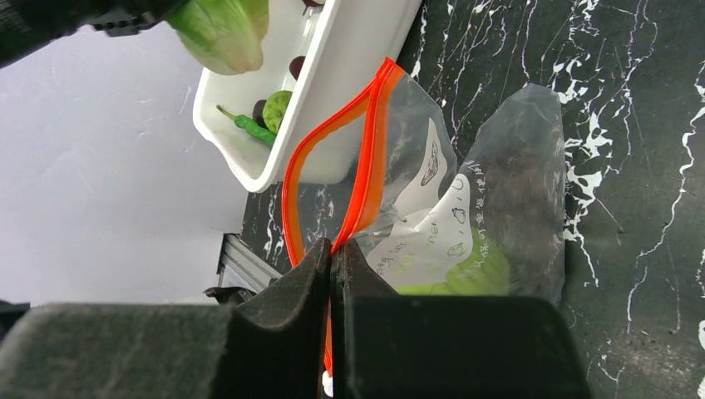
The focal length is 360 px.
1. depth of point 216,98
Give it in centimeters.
62.2cm
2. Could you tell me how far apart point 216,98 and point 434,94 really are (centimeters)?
38.7cm
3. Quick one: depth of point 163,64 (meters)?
0.647m
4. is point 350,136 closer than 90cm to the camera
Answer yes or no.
yes
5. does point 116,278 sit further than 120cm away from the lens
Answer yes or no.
no
